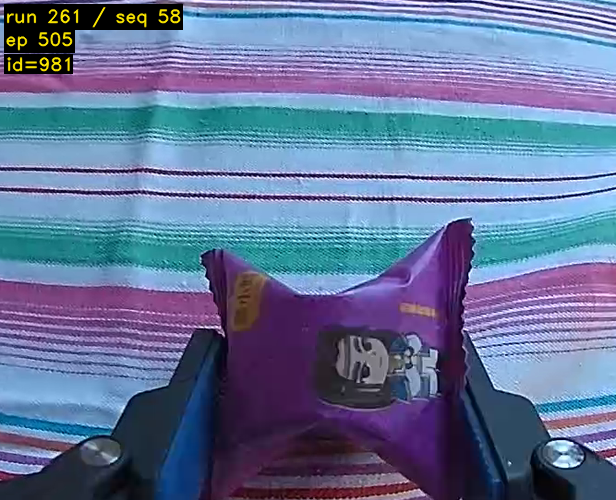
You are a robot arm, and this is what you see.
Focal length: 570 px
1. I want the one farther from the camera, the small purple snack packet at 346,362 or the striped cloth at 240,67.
The striped cloth is further.
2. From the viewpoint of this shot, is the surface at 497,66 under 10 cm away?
No
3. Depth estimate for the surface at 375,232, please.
The camera is 16.0 cm from the surface at 375,232.
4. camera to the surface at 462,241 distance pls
About 11.1 cm from the camera.
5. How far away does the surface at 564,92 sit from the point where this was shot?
Roughly 19.2 cm from the viewpoint.
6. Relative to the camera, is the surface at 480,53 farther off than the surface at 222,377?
Yes
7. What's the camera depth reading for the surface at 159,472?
The surface at 159,472 sits about 7.8 cm away.
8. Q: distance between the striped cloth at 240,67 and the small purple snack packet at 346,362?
I get 12.4 cm.
